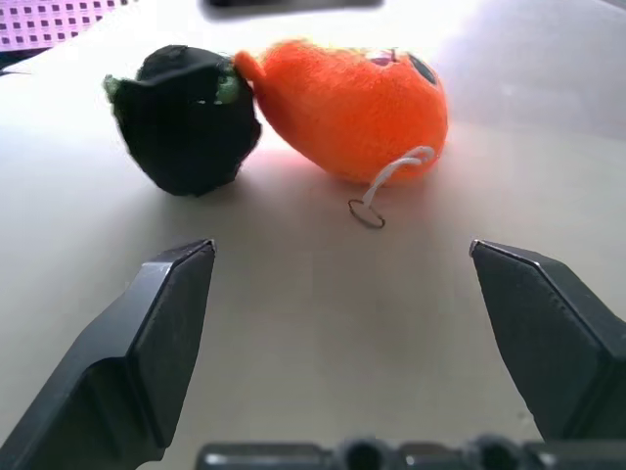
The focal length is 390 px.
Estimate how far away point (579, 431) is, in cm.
6.5
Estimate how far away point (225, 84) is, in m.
0.15
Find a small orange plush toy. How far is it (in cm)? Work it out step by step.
Pixel: (347, 109)
Edges: (333, 174), (345, 49)
Apparent span = √((345 − 333)² + (174 − 49)²) = 126 px
True span ≈ 5.3 cm
Depth = focal length × true span / apparent span = 390 × 5.3 / 126 = 16.4 cm
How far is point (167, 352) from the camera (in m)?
0.07
